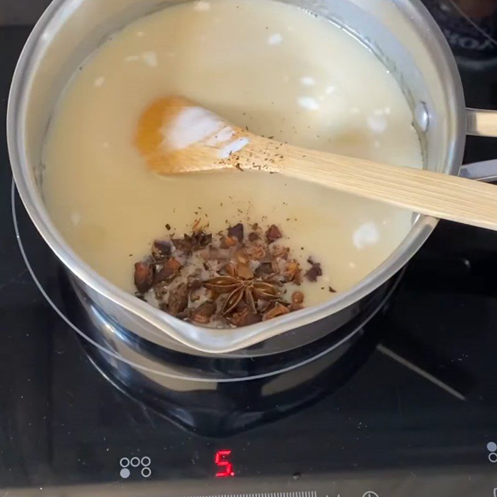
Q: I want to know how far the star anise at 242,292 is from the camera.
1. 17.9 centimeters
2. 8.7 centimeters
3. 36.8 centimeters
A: 3
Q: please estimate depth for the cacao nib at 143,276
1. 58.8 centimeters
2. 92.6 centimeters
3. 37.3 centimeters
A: 3
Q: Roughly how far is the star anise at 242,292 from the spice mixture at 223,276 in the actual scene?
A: 1.2 centimeters
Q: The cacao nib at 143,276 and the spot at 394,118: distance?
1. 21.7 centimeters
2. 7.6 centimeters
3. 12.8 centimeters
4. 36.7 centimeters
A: 3
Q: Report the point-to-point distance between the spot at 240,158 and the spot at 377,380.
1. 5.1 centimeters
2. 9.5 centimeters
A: 2
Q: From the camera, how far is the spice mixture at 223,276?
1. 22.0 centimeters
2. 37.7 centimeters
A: 2
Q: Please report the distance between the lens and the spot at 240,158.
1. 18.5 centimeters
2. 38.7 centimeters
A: 2
